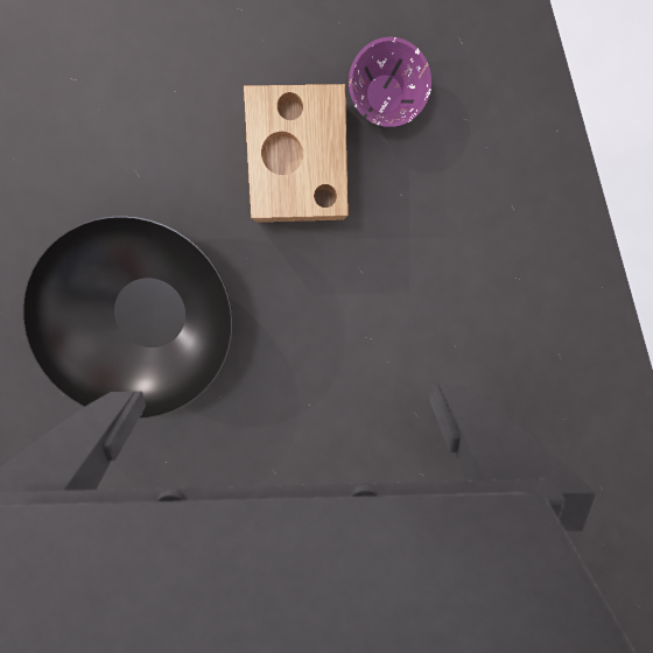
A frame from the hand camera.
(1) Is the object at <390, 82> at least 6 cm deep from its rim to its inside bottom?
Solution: no
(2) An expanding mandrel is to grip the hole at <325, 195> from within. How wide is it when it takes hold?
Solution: 2 cm
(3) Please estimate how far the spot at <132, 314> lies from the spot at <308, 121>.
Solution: 28 cm
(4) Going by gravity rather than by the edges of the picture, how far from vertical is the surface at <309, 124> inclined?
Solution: 90°
